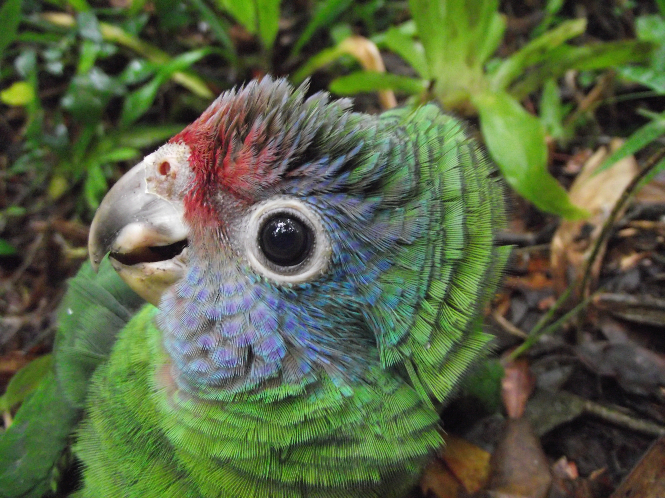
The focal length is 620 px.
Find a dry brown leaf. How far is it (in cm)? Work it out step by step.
Pixel: (598, 208)
Edge pixels: (557, 293), (621, 140)
Apparent span = √((621 - 557)² + (293 - 140)²) = 166 px
True span ≈ 4.5 cm
Depth = focal length × true span / apparent span = 620 × 4.5 / 166 = 16.8 cm
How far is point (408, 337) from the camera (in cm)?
9.3
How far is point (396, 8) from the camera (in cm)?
22.1
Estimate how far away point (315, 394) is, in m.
0.09
